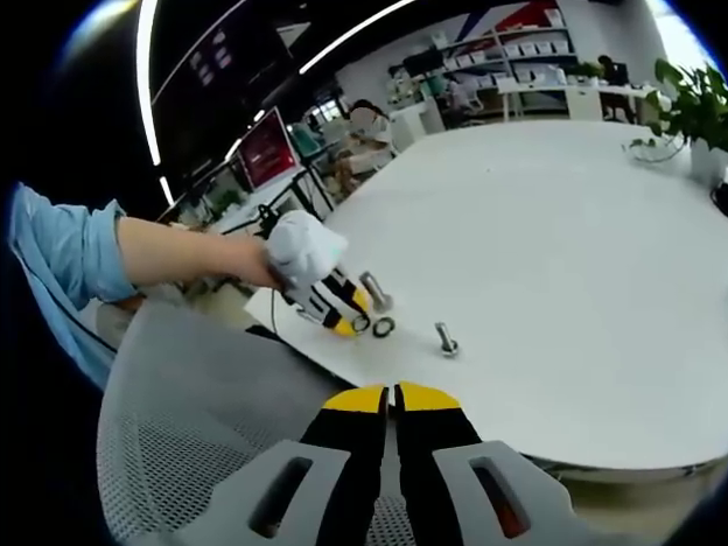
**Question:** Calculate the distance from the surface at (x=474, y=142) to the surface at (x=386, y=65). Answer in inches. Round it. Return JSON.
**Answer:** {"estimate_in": 166}

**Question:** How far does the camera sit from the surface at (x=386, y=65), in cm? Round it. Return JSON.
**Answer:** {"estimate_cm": 337}

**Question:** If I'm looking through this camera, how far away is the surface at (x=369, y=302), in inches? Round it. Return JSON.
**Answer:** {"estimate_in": 16}

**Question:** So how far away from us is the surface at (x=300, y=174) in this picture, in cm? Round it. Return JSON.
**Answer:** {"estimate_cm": 76}

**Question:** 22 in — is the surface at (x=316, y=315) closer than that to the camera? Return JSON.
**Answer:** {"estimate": true}

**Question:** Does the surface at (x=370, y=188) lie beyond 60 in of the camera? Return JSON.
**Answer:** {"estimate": false}

